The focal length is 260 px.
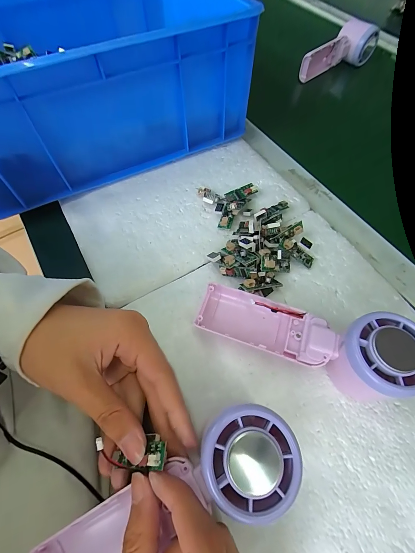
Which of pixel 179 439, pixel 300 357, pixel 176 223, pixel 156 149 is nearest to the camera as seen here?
pixel 179 439

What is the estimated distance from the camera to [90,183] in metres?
0.308

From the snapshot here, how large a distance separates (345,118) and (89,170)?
56.3cm

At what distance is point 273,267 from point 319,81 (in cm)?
44.1

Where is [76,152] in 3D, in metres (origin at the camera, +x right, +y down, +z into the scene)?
(-0.140, -0.132, 0.279)

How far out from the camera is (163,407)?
17.3cm

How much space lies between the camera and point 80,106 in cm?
24.2

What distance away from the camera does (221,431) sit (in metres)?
0.151

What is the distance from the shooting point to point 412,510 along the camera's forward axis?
0.591 feet

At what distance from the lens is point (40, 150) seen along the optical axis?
26.1 centimetres

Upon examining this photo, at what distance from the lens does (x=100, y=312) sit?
186mm

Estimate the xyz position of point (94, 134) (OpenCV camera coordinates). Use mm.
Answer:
(-117, -148, 274)

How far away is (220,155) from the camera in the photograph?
0.345 metres

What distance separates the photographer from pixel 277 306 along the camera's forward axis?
0.716ft

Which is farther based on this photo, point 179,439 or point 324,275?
point 324,275

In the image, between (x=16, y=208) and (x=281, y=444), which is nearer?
(x=281, y=444)

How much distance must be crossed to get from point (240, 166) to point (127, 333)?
0.254 m

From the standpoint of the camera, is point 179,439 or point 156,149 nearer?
point 179,439

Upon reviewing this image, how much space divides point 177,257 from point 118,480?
0.182 m

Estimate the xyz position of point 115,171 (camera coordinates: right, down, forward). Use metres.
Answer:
(-0.110, -0.125, 0.315)

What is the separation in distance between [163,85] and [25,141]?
0.467 feet

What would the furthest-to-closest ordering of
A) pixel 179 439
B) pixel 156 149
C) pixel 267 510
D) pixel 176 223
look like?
pixel 156 149, pixel 176 223, pixel 179 439, pixel 267 510

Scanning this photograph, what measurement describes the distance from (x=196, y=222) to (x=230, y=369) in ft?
0.516
